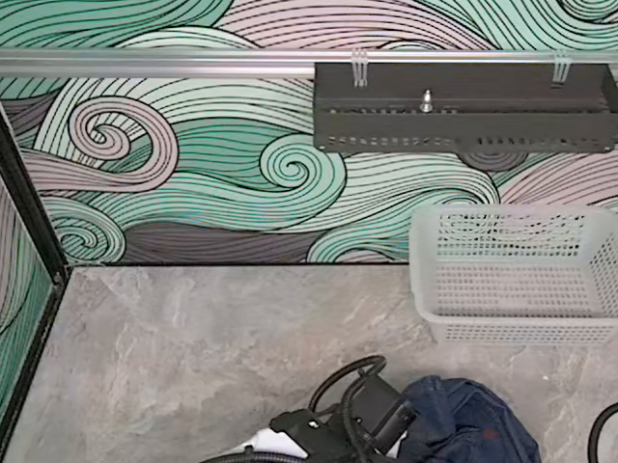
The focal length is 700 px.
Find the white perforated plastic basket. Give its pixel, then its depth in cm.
(483, 273), 123.9 cm
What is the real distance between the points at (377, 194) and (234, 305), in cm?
30.7
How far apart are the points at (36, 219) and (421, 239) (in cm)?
64.6
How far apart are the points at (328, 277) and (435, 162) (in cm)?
27.1
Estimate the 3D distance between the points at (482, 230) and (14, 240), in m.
0.788
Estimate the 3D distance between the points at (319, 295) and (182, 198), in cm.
28.4
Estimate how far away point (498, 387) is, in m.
1.086
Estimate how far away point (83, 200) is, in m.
1.188
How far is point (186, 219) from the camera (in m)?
1.225
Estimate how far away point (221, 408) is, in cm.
105.0
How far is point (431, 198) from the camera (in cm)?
119.9
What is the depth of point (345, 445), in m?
0.650
